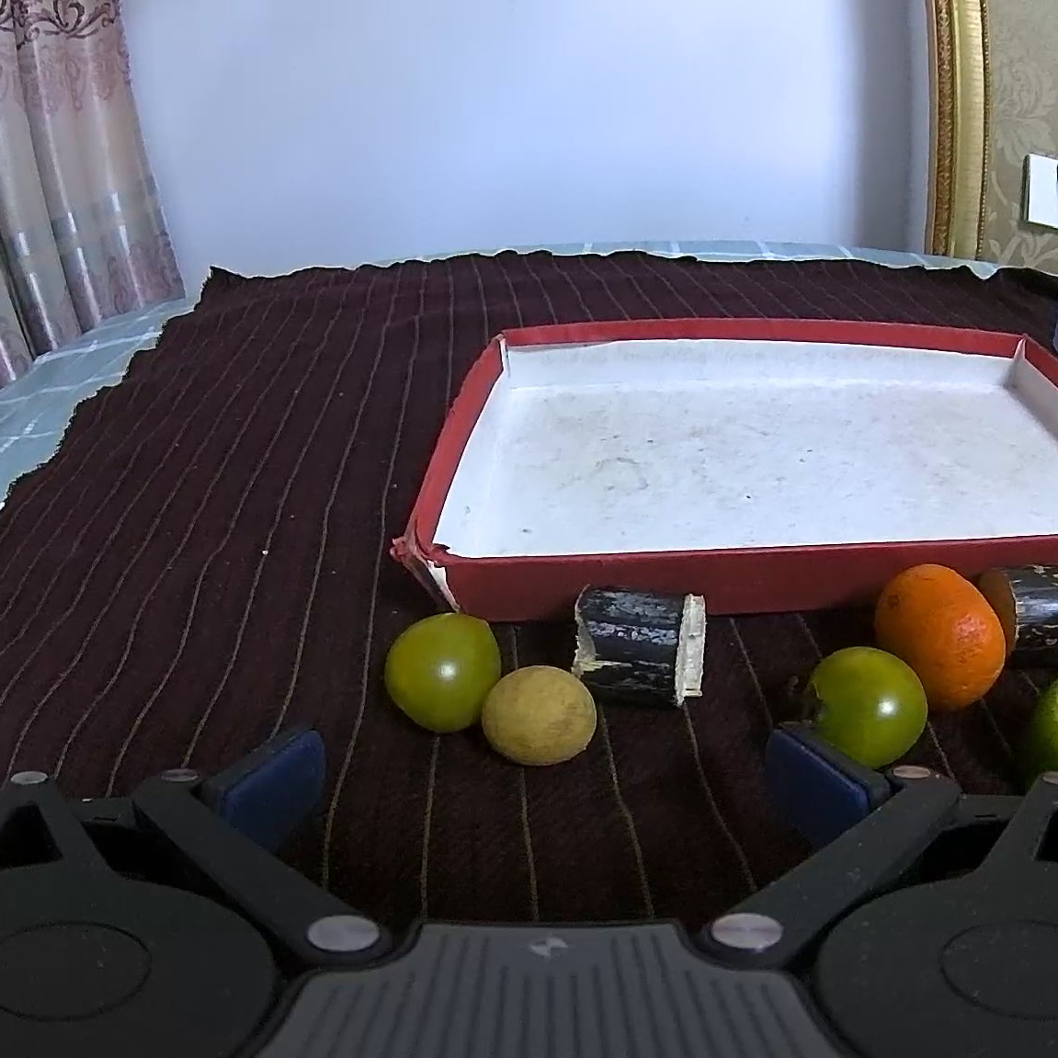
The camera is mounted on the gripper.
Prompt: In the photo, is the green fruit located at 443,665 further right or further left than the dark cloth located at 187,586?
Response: right

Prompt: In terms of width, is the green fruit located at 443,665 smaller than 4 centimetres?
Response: yep

